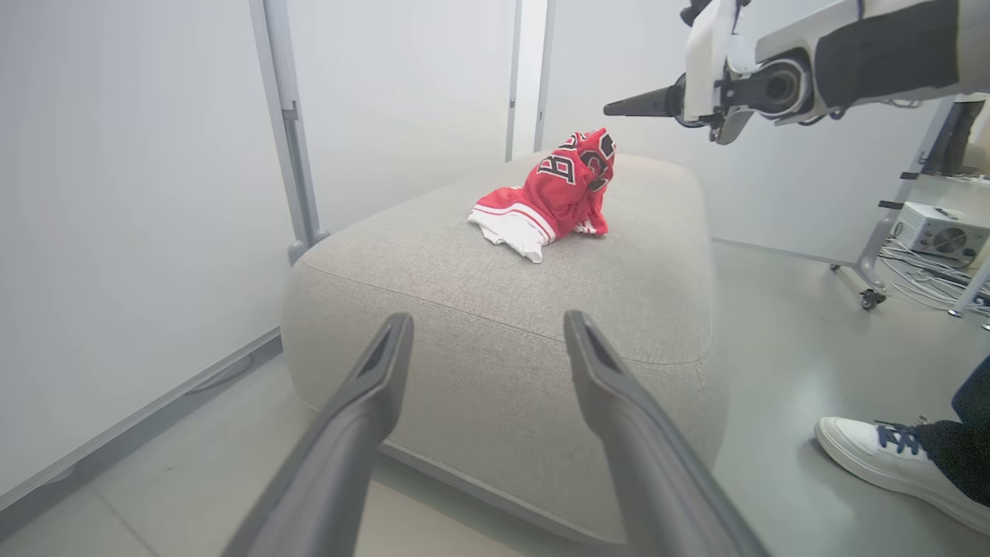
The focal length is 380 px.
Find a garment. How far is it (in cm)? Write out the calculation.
Position in the image: (527, 215)
Edge pixels: (504, 242), (612, 167)
Apparent size = √((612 - 504)² + (242 - 167)²) = 131 px
Actual size ≈ 16.4 cm
Depth = focal length · actual size / apparent size = 380 · 16.4 / 131 = 47.6 cm
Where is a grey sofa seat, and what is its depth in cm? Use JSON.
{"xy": [493, 432], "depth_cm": 37.3}
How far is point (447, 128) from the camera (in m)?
1.154
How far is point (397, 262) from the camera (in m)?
0.430
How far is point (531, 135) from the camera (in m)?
1.329
